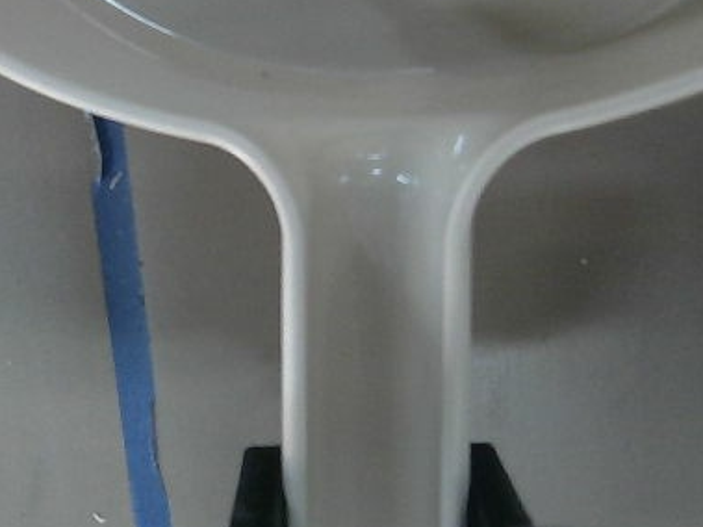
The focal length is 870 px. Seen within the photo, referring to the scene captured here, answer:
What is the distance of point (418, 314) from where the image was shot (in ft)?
0.483

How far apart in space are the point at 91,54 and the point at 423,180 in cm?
7.2

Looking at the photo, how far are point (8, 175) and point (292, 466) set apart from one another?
0.118 meters

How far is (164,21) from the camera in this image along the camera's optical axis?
7.47 inches

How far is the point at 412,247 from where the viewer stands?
0.148m

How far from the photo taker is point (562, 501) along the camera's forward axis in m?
0.226

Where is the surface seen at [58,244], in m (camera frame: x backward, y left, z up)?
(-0.217, 0.074, 0.005)

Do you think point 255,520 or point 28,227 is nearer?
point 255,520

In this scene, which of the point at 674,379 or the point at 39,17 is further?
the point at 674,379

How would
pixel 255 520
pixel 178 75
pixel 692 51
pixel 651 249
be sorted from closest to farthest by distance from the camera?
pixel 255 520, pixel 692 51, pixel 178 75, pixel 651 249

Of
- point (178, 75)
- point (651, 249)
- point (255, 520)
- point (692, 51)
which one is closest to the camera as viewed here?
point (255, 520)

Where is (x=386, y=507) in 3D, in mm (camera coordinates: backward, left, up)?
(-147, -6, -42)

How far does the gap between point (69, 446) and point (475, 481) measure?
128 millimetres

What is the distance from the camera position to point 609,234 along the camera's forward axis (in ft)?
0.704

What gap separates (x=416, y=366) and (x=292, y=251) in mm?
29

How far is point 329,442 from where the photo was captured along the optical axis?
148 mm

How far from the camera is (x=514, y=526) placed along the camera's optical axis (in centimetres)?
12.5

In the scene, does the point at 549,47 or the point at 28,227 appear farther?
the point at 28,227

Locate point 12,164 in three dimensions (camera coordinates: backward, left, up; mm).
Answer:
(-214, 85, 25)

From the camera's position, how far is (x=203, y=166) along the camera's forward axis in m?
0.214

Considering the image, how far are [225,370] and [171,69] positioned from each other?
0.261ft

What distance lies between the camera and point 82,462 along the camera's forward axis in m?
0.227

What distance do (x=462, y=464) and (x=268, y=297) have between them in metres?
0.089
